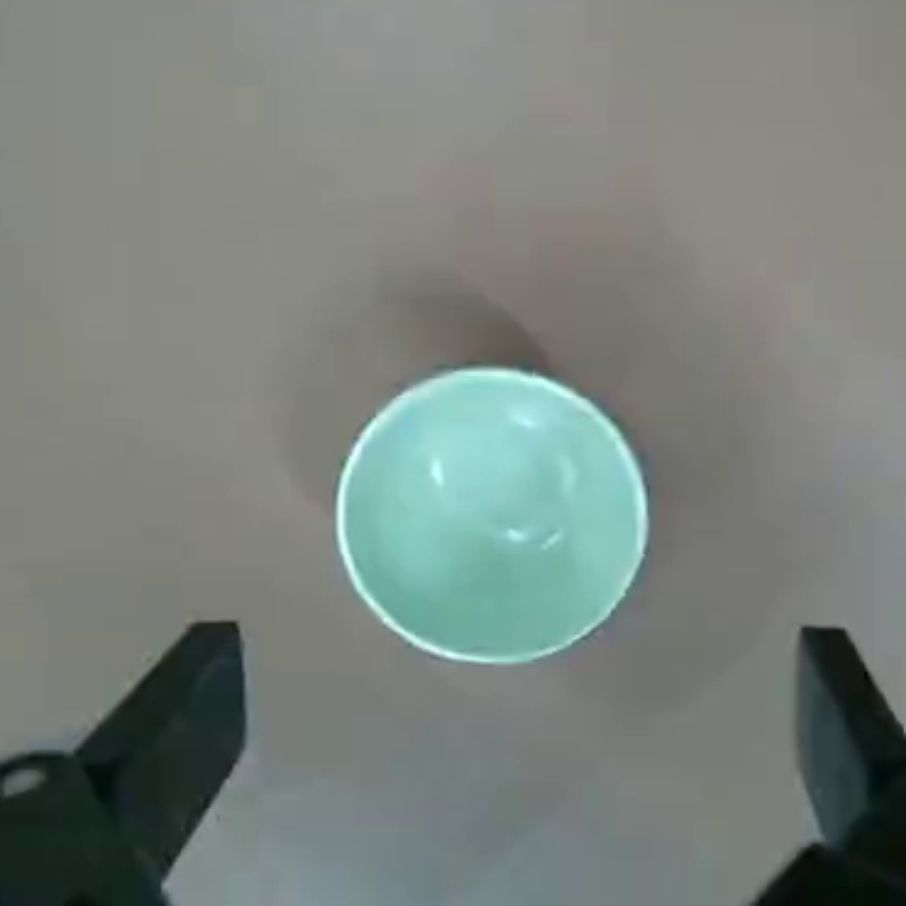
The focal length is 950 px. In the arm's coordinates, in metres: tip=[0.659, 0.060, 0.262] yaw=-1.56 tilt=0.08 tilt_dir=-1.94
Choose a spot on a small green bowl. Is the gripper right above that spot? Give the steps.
Small green bowl: at (494, 516)
Where the gripper would land: (523, 376)
Offset right in the picture ≈ -0.014 m
Offset up in the picture ≈ -0.070 m
Picture right, in the arm's axes = (cos(yaw), sin(yaw)) = (cos(-1.56), sin(-1.56)) = (0.011, -1.000)
Picture up, in the arm's axes = (-sin(yaw), cos(yaw)) = (1.000, 0.011)
Move = offset right × picture right + offset up × picture up = -0.014 × (0.011, -1.000) + (-0.070) × (1.000, 0.011) = (-0.070, 0.013) m
New position = tip + move = (0.659, 0.060) + (-0.070, 0.013) = (0.589, 0.073) m
Length of the move = √((-0.070)² + 0.013²) = 0.071 m
Lined up (within 0.02 m)? 0.071 ≥ 0.02, so no
